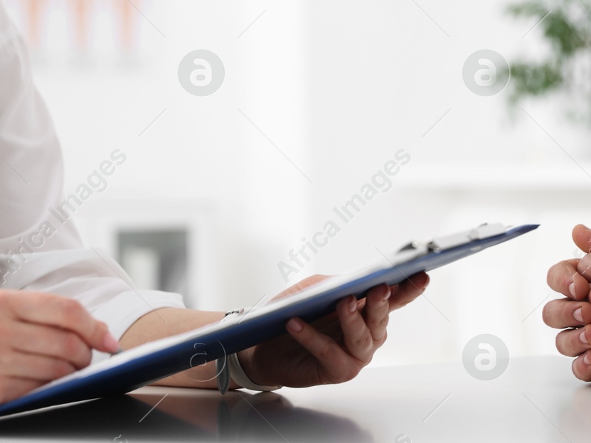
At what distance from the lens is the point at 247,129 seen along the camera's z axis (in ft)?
14.3

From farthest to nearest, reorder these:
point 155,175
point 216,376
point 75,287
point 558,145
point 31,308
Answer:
point 155,175, point 558,145, point 75,287, point 216,376, point 31,308

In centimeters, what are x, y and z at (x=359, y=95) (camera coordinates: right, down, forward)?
(25, -50, 379)

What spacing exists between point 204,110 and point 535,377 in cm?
355

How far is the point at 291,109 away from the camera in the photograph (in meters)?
3.87

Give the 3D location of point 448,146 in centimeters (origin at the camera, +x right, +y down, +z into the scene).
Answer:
(62, -31, 391)

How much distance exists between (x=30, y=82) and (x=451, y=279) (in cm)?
253

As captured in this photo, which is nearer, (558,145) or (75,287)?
(75,287)

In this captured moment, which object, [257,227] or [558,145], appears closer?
[558,145]

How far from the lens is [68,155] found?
13.3 ft

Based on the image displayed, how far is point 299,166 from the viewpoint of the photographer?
3.81 m

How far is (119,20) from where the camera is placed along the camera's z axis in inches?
163

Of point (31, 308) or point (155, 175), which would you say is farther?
point (155, 175)

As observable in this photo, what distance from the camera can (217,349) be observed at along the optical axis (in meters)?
0.66

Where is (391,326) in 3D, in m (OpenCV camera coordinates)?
(0.38, 0.41, 3.77)

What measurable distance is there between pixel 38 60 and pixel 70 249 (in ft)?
10.0

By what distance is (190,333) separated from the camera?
0.59 m

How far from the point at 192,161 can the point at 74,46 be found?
697mm

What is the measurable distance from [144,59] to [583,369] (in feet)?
11.6

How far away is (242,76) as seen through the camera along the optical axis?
4416 millimetres

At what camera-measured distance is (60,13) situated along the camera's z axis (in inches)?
159

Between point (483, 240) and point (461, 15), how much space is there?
3.37 meters

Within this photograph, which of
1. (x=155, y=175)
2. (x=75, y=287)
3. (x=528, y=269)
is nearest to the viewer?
(x=75, y=287)
